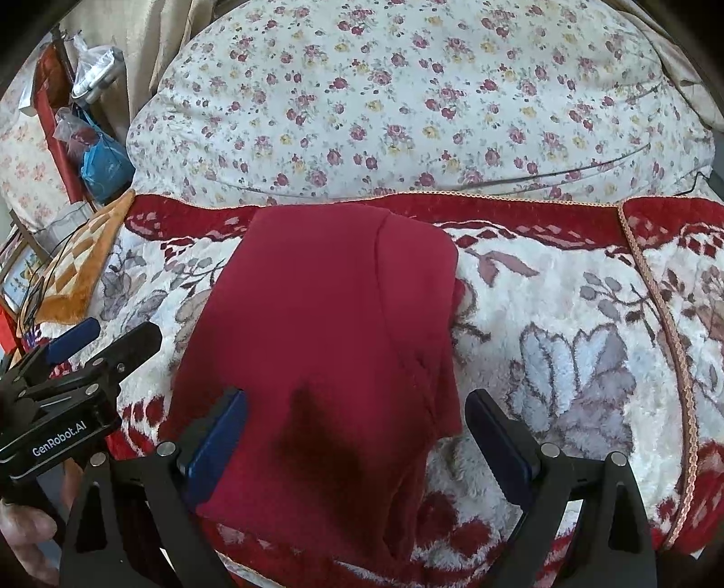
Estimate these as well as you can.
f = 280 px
I want to know how far the plush red-and-white floral blanket located at x=566, y=317 is from the camera.
20.0 cm.

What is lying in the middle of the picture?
A folded dark red piece of clothing or cloth.

Need depth of the surface at x=483, y=366 from the camera.
18.6 cm.

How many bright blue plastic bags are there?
There is one bright blue plastic bag.

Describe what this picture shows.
Black gripper jaws are in front of a folded dark red cloth item lying on a plush red-and-white floral blanket, with a flowered fabric cover behind it and some plastic bags at the upper left.

